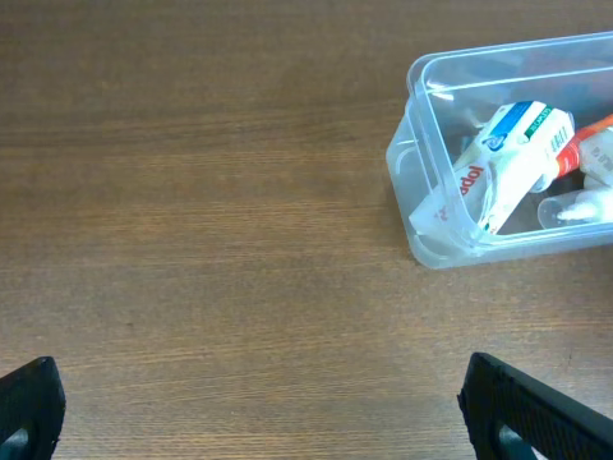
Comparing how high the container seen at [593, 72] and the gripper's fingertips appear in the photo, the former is higher.
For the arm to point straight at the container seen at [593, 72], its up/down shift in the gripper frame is 44 mm up.
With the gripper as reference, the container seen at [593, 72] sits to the right.
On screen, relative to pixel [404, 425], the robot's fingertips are higher.
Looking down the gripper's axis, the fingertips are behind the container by 256 mm.
